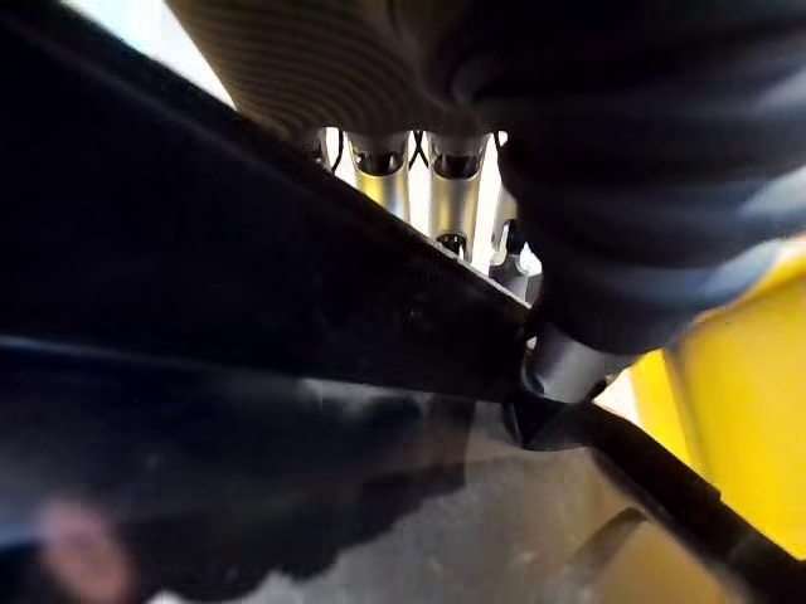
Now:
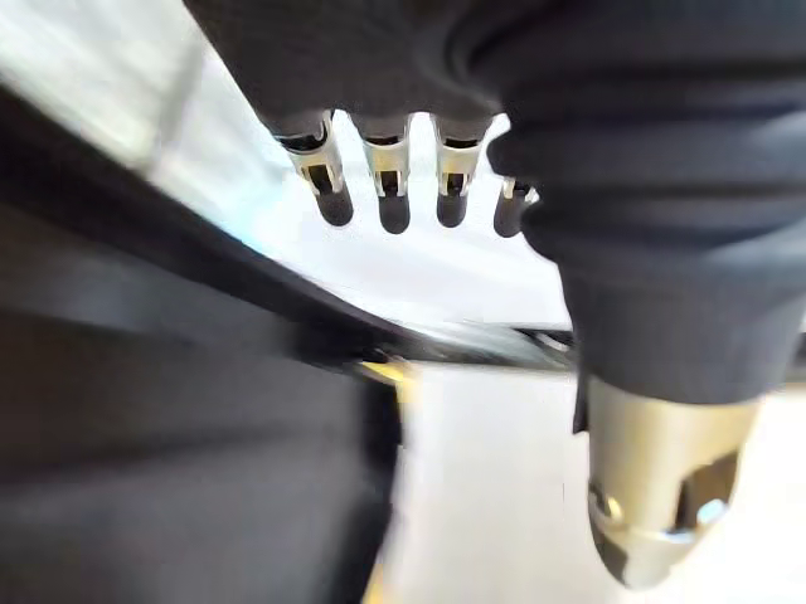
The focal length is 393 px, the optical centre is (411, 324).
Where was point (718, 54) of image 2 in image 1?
on the gripper
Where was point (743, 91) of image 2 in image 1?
on the gripper
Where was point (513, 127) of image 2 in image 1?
on the gripper
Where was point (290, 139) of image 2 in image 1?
on the gripper
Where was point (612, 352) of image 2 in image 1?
on the gripper
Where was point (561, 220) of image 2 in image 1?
on the gripper
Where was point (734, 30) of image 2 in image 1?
on the gripper
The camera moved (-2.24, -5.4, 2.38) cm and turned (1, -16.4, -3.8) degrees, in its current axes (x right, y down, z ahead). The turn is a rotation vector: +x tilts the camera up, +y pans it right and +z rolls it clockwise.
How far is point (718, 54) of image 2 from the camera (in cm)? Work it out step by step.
In image 1: it moves with the camera, so can't triangulate
Depth: about 4.0 cm
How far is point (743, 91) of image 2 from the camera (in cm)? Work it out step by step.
In image 1: it moves with the camera, so can't triangulate
Depth: about 4.2 cm
